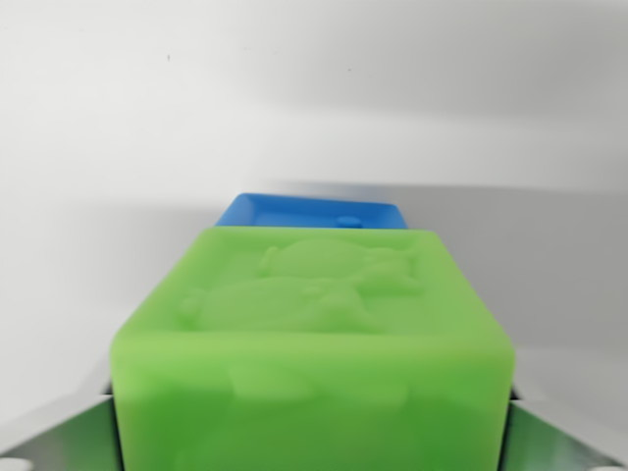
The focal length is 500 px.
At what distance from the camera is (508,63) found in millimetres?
155

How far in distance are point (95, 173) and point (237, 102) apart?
0.05m

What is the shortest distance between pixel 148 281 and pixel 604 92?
0.531 ft

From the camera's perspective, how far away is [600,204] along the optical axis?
167mm

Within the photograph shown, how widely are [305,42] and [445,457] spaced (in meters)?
0.12

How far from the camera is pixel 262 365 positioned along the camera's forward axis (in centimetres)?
7.3

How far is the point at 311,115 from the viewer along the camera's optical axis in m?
0.16

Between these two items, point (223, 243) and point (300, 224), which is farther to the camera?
point (300, 224)

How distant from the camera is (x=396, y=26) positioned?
0.15 metres

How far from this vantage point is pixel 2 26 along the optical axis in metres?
0.15

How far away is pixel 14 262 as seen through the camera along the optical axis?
0.17 meters

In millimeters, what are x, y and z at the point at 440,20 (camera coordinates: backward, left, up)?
(-151, -36, 66)

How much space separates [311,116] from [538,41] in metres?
0.07

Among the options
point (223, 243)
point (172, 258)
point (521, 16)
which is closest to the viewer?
point (223, 243)

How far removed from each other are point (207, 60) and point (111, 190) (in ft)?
0.17

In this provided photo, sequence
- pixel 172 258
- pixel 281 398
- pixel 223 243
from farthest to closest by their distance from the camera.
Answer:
pixel 172 258 > pixel 223 243 > pixel 281 398

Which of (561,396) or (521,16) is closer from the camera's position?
(521,16)

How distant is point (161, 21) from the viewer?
5.97 inches

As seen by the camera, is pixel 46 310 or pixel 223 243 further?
pixel 46 310

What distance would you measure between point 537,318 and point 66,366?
17.1 cm

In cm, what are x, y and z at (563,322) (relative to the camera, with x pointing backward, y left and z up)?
(-17.8, -8.6, -3.0)

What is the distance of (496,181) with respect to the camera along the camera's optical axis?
165 mm

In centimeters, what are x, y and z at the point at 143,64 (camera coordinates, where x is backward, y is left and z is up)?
(-15.5, 5.5, 5.4)
